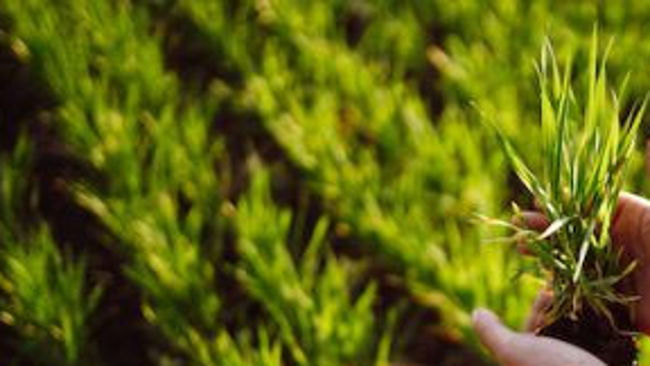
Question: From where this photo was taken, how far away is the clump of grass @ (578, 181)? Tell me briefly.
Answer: Roughly 94.9 centimetres from the viewpoint.

